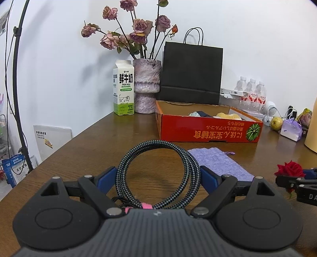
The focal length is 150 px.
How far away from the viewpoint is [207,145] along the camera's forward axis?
0.369m

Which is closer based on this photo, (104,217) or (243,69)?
(104,217)

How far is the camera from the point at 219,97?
0.603 meters

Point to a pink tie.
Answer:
[147, 206]

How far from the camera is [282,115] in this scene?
680 mm

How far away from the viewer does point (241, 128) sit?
0.376 meters

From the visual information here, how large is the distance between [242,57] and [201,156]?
0.640 m

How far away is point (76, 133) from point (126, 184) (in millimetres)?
867

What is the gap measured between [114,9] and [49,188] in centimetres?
64.4

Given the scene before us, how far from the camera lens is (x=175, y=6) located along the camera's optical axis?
0.567 metres

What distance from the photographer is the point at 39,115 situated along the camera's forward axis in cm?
82.8

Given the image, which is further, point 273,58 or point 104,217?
point 273,58

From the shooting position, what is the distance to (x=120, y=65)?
1.802ft

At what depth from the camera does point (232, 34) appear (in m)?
0.584

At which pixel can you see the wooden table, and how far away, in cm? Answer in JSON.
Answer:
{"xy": [83, 158], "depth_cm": 27.3}

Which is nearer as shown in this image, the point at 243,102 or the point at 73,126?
the point at 243,102

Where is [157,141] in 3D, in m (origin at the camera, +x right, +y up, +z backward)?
(-0.001, -0.014, -0.162)

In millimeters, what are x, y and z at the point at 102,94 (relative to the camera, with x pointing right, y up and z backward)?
(-301, 184, -750)

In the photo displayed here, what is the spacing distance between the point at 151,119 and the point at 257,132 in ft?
1.267

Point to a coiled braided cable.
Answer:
(158, 174)
